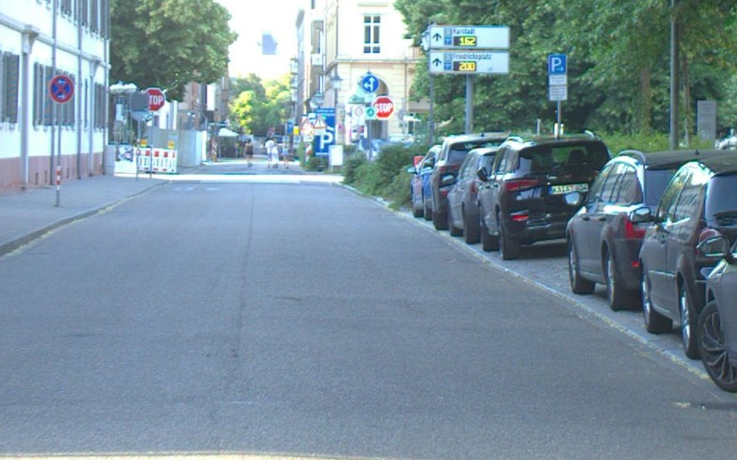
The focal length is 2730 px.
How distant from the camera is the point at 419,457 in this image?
1310 cm

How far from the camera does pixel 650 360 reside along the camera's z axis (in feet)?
66.4

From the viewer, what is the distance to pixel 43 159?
66.4 metres

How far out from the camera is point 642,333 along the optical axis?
22.8 meters

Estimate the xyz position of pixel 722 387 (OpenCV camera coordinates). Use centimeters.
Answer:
(234, 104, 1823)

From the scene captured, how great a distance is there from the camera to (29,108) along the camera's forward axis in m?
62.6

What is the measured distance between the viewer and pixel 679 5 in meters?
45.6

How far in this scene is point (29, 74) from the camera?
6261 centimetres

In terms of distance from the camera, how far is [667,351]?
21139mm

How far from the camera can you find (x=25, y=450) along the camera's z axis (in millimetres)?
12995
